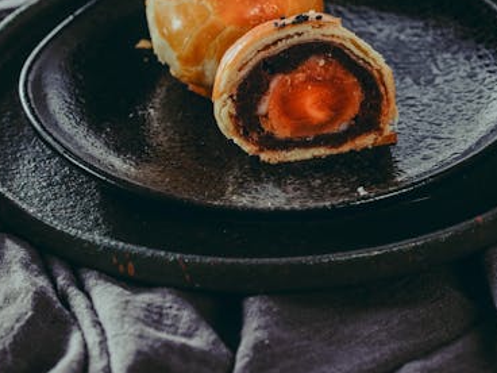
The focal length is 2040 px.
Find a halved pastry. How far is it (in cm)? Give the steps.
Position in the image: (304, 91)
Opposite edges: (215, 85), (393, 96)
Apparent size = sqrt((393 - 215)^2 + (96 - 85)^2) = 178 px
Real size ≈ 5.5 cm
Depth = focal length * real size / apparent size = 2040 * 5.5 / 178 = 63.0 cm
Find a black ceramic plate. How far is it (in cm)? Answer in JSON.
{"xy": [273, 238], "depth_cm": 60.5}
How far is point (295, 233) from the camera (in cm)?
60.7
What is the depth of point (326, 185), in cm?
61.9
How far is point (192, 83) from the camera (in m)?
0.674
